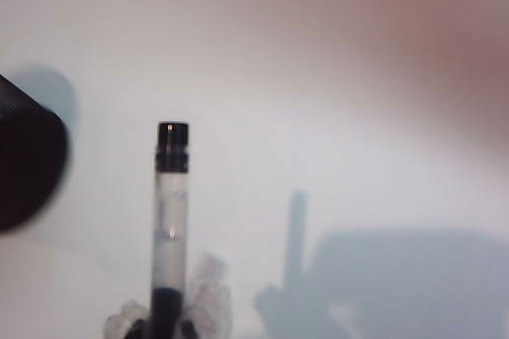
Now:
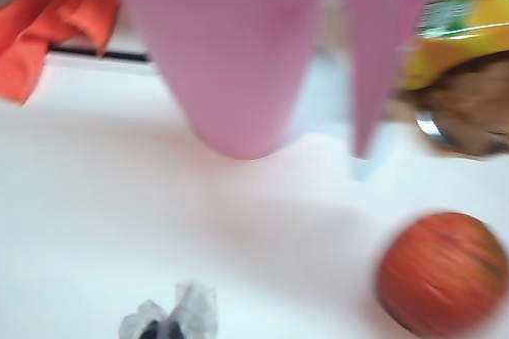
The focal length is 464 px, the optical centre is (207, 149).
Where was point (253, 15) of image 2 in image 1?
out of view
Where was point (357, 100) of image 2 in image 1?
out of view
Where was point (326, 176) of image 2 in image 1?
out of view
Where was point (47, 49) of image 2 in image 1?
out of view
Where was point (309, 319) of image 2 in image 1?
out of view
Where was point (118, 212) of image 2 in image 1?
[280, 29]
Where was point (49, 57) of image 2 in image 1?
out of view
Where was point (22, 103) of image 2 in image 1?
out of view
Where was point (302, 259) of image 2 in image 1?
out of view
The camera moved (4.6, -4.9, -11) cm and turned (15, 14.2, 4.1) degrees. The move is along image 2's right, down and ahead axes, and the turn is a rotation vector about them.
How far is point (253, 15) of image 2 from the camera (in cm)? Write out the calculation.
Match in image 1: out of view, so can't triangulate
Estimated depth ~ 24.4 cm
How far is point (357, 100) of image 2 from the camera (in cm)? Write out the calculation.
Match in image 1: out of view, so can't triangulate
Estimated depth ~ 27.1 cm
